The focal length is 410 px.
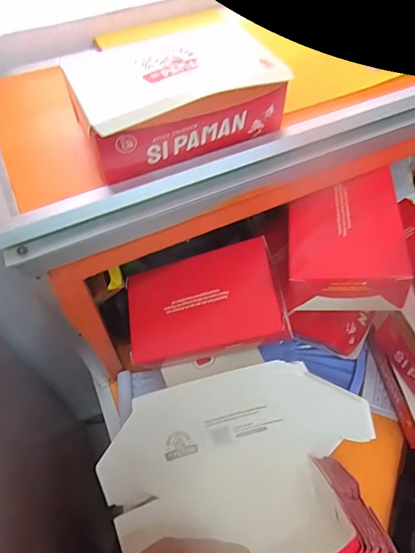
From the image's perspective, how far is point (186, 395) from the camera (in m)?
0.455

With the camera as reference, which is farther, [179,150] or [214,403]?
[214,403]

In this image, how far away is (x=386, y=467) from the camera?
506 millimetres

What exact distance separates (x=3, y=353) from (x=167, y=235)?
612 mm

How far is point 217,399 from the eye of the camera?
1.498ft

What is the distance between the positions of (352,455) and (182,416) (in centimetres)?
23.0

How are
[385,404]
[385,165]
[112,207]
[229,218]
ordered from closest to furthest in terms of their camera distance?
[112,207]
[229,218]
[385,165]
[385,404]

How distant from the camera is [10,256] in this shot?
32.6 centimetres

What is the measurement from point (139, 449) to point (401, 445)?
13.02 inches

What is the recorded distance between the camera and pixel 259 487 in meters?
0.462

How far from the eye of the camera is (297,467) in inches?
18.47

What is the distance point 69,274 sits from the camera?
36.3 centimetres

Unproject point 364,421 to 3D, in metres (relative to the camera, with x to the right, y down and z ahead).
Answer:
(0.180, 0.166, 0.467)

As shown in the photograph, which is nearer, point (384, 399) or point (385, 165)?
point (385, 165)

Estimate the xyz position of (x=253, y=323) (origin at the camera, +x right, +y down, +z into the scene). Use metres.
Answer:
(0.049, 0.050, 0.435)

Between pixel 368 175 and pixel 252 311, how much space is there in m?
0.195

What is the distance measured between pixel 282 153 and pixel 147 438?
0.334m

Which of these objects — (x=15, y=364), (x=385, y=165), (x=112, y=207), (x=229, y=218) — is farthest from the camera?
(x=15, y=364)

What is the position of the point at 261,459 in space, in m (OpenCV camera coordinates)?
(0.061, 0.209, 0.465)

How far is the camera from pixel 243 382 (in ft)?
1.487

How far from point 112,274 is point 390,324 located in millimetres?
331

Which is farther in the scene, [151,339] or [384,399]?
[384,399]

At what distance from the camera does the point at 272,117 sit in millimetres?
370
